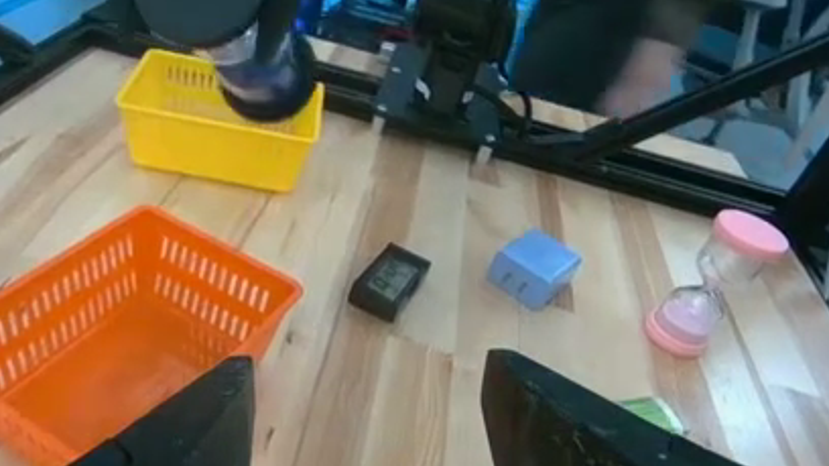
Is it false that the orange basket at [98, 334] sits left of the photo's centre? no
After trading the spots of the black timer at [387, 283] and the blue block at [537, 263], which way would the black timer at [387, 283] have moved in the picture, right or left? right
Sweeping your eyes across from the right edge, would the orange basket at [98, 334] be seen after or before the midpoint? after
If the black timer at [387, 283] slides left in the image, does the sideways gap between it and the blue block at [537, 263] get smaller? no
